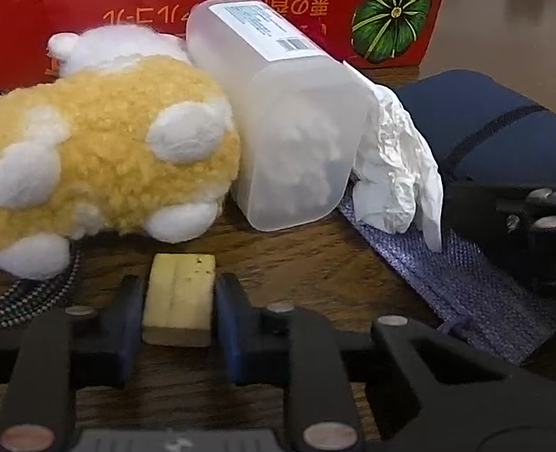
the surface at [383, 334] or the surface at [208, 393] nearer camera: the surface at [383, 334]
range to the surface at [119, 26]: 20.9 centimeters
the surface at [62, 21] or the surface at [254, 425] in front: the surface at [254, 425]
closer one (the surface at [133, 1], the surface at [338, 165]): the surface at [338, 165]
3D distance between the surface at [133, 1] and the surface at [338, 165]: 12.5 centimeters
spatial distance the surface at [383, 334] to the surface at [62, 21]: 20.3 centimeters
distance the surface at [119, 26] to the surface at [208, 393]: 15.8 centimeters
